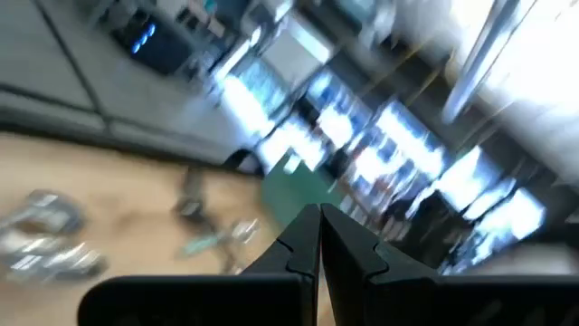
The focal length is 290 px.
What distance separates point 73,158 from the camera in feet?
1.043

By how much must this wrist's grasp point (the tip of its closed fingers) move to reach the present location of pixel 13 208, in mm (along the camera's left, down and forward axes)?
(234, 15, 123)

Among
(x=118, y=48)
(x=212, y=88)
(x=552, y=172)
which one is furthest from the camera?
(x=212, y=88)

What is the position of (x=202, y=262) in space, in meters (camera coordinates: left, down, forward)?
(0.111, 0.118, 0.360)

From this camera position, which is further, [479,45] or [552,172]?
[552,172]

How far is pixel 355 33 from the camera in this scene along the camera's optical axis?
13.348ft

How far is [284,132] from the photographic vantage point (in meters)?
4.266

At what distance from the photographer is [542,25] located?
88.05 inches

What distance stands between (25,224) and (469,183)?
4.002m

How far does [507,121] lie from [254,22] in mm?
3535

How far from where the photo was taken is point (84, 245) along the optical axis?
257mm

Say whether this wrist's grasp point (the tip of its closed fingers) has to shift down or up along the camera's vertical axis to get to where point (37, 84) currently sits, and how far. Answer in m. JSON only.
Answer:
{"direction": "up", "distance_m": 0.484}

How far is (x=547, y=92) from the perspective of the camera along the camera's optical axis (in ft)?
8.830

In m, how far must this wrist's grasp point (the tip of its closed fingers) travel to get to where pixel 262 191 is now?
0.562

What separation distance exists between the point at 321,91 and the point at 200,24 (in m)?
1.787

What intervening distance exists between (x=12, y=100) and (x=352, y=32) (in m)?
3.787

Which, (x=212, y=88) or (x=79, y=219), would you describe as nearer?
(x=79, y=219)

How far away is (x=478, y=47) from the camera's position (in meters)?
2.580

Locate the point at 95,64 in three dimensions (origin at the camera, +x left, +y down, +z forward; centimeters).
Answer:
(160.1, -82.3, 235.9)

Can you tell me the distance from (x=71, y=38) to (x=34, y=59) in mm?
694

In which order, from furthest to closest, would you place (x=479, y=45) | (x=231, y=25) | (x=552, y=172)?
(x=231, y=25), (x=552, y=172), (x=479, y=45)

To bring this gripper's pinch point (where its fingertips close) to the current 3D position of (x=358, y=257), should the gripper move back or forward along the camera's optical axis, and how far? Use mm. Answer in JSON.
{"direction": "back", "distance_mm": 44}

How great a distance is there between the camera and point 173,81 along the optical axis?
360.3 cm

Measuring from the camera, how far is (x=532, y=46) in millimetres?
2416

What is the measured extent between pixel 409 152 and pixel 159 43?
3211 millimetres

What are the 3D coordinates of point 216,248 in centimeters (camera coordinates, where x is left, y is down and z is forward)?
(10.4, 11.3, 40.2)

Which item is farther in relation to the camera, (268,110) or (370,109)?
(268,110)
